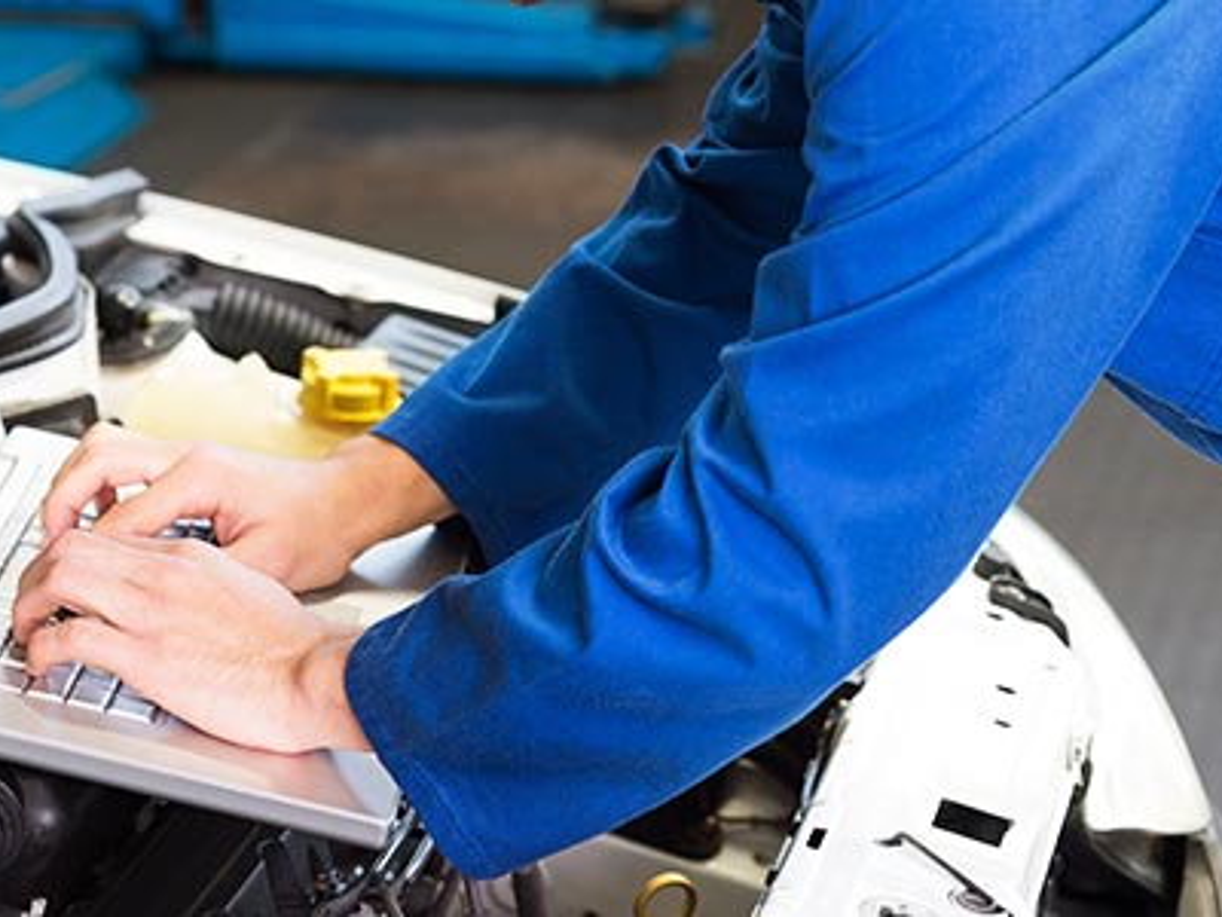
the coolant reservoir at x=242, y=405 depth:
239 cm.
